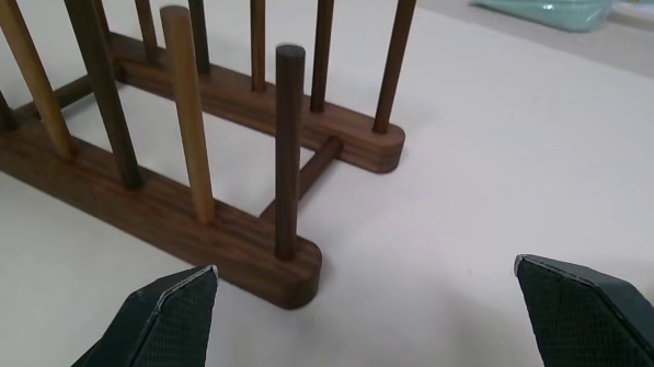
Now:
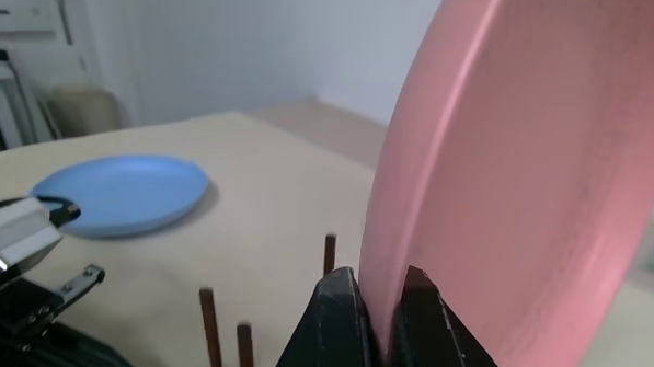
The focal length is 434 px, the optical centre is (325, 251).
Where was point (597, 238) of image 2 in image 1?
out of view
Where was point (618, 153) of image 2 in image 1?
out of view
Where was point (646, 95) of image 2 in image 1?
out of view
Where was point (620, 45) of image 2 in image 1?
out of view
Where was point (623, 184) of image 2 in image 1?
out of view
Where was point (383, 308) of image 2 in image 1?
moved
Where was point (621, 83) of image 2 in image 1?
out of view
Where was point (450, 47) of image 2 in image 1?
out of view
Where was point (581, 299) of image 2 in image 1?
out of view
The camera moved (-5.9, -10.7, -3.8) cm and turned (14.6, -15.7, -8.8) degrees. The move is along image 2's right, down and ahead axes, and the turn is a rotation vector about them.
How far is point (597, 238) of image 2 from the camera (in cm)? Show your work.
Match in image 1: out of view, so can't triangulate
Depth: about 18.3 cm
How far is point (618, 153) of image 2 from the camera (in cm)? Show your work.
Match in image 1: out of view, so can't triangulate
Depth: about 17.0 cm
